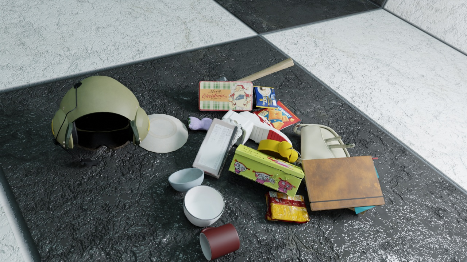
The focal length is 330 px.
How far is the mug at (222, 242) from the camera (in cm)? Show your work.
Endpoints: (201, 247), (238, 235)
Real span ≈ 10.5 cm
Apparent span = √((238 - 201)² + (247 - 235)²) = 39 px
Depth = focal length × real span / apparent span = 330 × 10.5 / 39 = 88.8 cm
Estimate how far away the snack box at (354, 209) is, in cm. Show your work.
Endpoints: (304, 188), (373, 207)
Real span ≈ 23.1 cm
Apparent span = √((373 - 304)² + (207 - 188)²) = 72 px
Depth = focal length × real span / apparent span = 330 × 23.1 / 72 = 105.9 cm
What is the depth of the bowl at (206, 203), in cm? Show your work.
Endpoints: (203, 185), (203, 227)
Real span ≈ 11.8 cm
Apparent span = 227 - 185 = 42 px
Depth = focal length × real span / apparent span = 330 × 11.8 / 42 = 92.7 cm
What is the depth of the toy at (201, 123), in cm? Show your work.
Endpoints: (188, 121), (212, 122)
Real span ≈ 8.7 cm
Apparent span = √((212 - 188)² + (122 - 121)²) = 24 px
Depth = focal length × real span / apparent span = 330 × 8.7 / 24 = 119.6 cm
